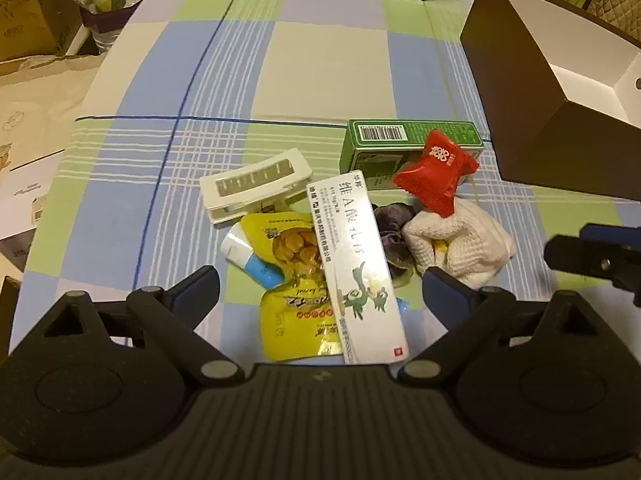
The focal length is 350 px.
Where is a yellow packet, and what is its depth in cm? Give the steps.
Pixel: (282, 239)
Edges: (275, 213), (288, 280)
Apparent size = sqrt((288 - 275)^2 + (280 - 213)^2) = 68 px
Real size: about 4.7 cm
Distance = focal length * real size / apparent size = 350 * 4.7 / 68 = 24.2 cm
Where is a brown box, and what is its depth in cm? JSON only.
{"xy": [584, 113], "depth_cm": 22.5}
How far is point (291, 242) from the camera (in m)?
0.228
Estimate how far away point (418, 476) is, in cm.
3.5
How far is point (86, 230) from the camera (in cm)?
24.9
